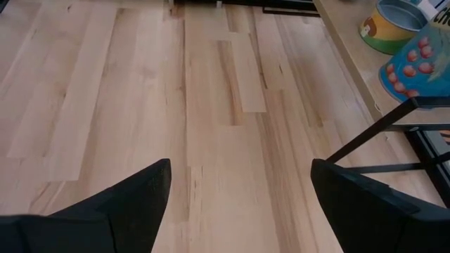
how far is the can at pixel column 396, row 21 away from the gripper tips
Reply in plain English.
The can at pixel column 396, row 21 is located 0.273 metres from the end effector's fingertips.
